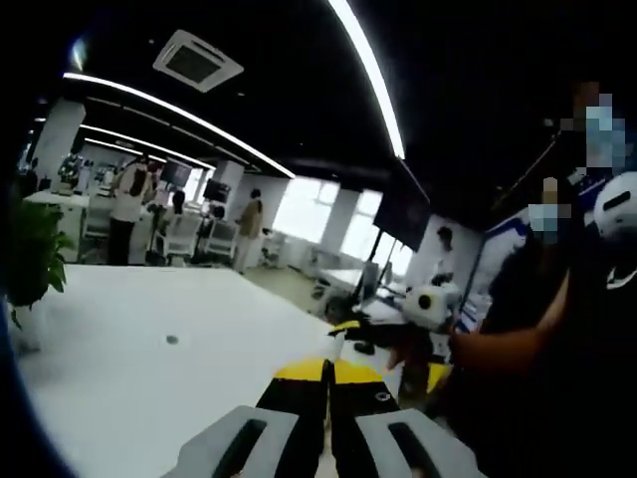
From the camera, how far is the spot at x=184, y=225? around 216cm
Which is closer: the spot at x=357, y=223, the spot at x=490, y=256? the spot at x=490, y=256
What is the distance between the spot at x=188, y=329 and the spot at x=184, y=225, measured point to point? around 222cm
